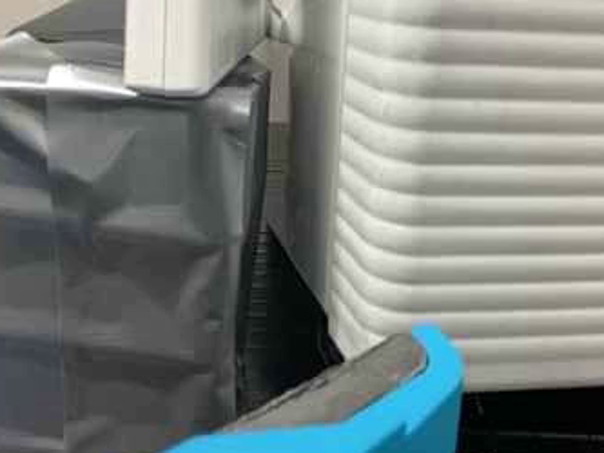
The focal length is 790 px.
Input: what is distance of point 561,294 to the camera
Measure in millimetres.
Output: 197
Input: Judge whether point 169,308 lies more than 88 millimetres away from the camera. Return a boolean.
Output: True
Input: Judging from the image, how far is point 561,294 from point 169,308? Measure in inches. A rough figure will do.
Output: 4
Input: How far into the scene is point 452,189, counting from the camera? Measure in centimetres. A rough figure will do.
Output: 19
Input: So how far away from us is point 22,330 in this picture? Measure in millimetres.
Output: 221
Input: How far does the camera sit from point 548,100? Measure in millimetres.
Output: 182
